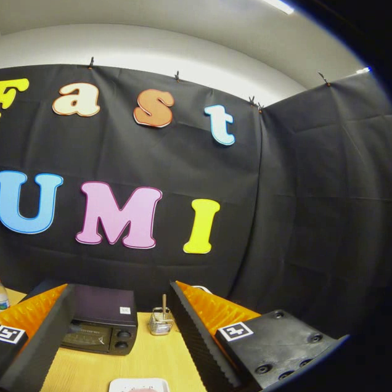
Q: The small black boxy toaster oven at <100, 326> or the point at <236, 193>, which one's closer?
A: The small black boxy toaster oven at <100, 326>.
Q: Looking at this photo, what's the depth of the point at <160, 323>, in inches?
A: 22 in.
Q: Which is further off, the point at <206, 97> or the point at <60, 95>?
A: The point at <206, 97>.
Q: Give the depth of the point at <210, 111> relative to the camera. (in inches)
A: 42 in.
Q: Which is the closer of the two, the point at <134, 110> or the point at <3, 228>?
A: The point at <3, 228>.
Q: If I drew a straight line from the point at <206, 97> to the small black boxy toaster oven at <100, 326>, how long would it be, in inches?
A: 51 in.
